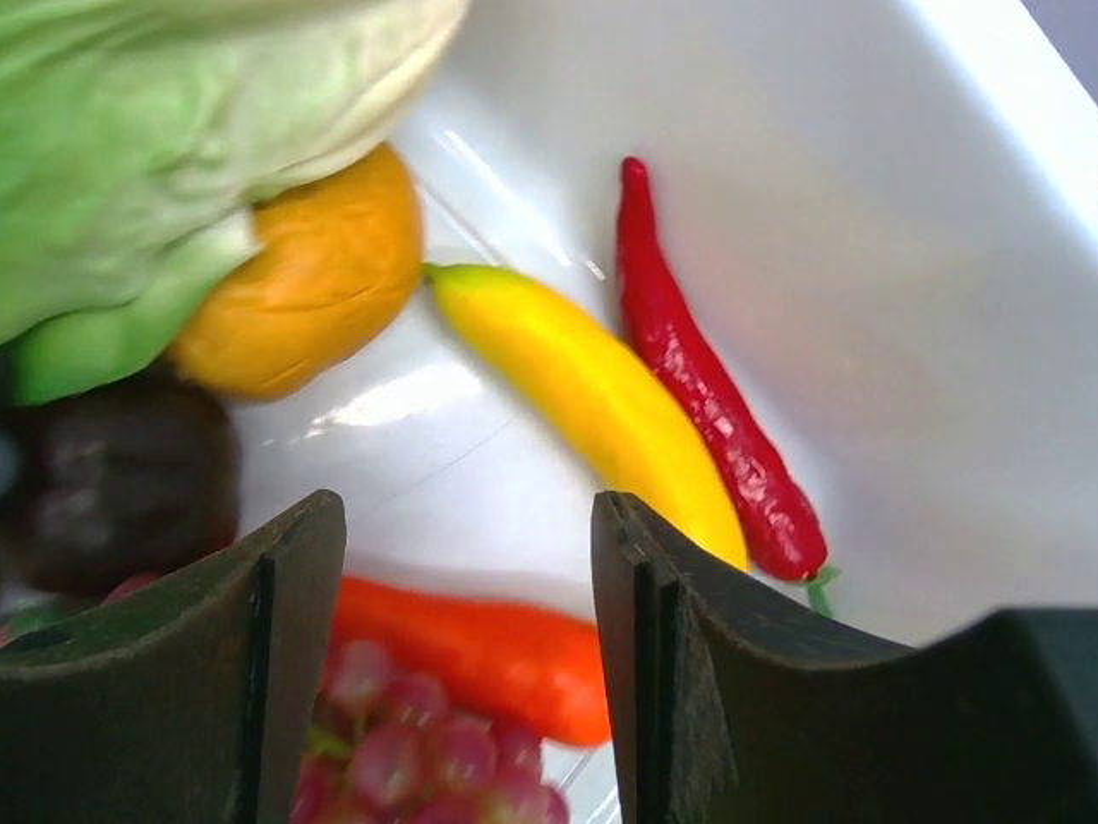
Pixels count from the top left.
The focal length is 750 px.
(1) What is the length of the orange at (316, 296) at its widest or tallest, whichever is longer? (Unit: cm) Round it. Tell me briefly.
Solution: Roughly 8 cm.
(2) I'm about to grab the orange at (316, 296). How wide is it? (Unit: cm) Round it. Tell me briefly.
Solution: It's about 5 cm across.
(3) Between the red toy chilli at (776, 514) and the orange at (316, 296), which is further from where the shot was taken? Tell me briefly.
Solution: I'd go with the red toy chilli.
